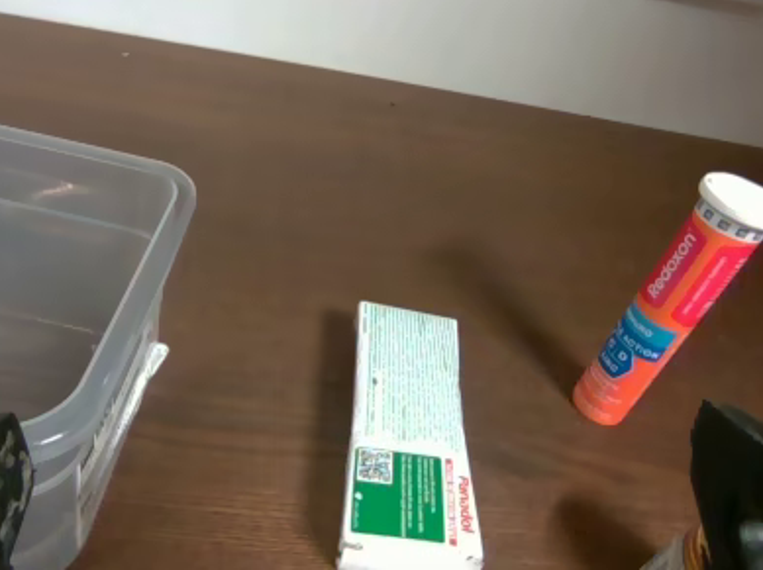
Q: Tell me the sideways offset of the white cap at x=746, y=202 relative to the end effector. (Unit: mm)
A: right by 161 mm
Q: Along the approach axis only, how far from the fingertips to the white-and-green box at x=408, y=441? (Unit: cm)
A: 12.1 cm
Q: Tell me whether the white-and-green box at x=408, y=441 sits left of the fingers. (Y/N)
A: N
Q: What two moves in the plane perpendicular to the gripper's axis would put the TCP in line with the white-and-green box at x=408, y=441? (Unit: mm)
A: right by 29 mm, down by 116 mm
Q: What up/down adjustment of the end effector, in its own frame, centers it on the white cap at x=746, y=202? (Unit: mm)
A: down by 27 mm
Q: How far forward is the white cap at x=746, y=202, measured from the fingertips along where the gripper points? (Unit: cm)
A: 15.7 cm
